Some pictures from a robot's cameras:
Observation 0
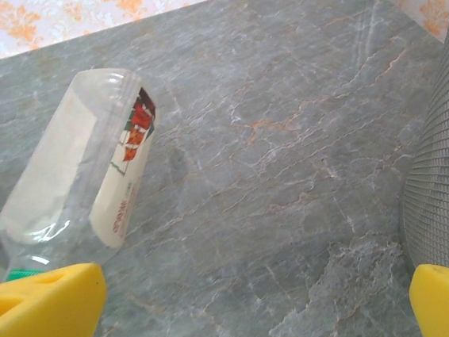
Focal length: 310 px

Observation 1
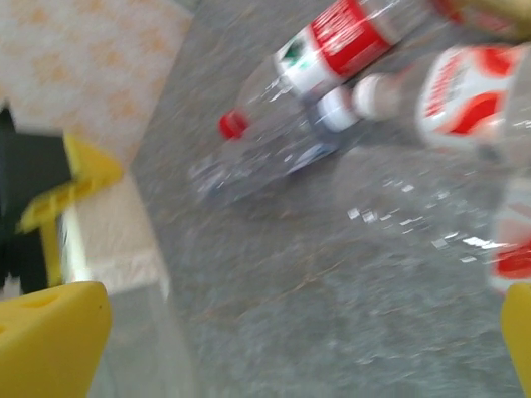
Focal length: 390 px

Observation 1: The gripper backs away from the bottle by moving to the left.
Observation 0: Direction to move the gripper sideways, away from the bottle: right.
